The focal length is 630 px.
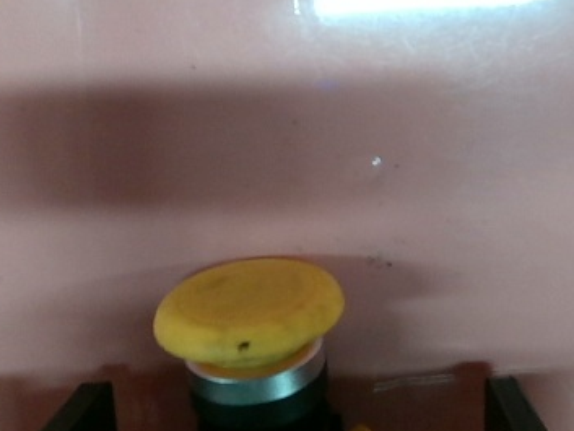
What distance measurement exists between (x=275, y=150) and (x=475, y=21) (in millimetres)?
53

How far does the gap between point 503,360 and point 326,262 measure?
0.049 metres

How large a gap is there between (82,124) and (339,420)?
0.090 metres

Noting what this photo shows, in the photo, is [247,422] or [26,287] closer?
[247,422]

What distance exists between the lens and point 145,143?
14.6 cm

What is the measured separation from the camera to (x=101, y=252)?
154 mm

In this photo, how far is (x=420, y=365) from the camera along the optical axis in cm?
15.2

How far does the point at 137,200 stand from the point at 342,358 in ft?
0.201

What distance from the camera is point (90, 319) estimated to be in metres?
0.158

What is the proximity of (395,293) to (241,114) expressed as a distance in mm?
55

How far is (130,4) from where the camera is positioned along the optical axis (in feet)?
0.455

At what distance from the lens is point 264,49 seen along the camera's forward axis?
5.44 inches

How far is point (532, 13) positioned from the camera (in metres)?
0.130

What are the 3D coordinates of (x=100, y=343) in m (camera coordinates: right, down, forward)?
(-0.045, 0.031, 0.159)

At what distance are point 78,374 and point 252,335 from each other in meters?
0.061

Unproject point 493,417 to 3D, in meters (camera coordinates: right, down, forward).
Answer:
(0.047, 0.046, 0.143)

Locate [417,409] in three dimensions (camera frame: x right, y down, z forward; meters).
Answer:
(0.032, 0.047, 0.155)

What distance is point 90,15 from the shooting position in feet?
0.461

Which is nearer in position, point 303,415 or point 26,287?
point 303,415

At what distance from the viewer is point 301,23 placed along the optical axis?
13.6 centimetres

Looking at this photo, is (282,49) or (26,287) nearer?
(282,49)
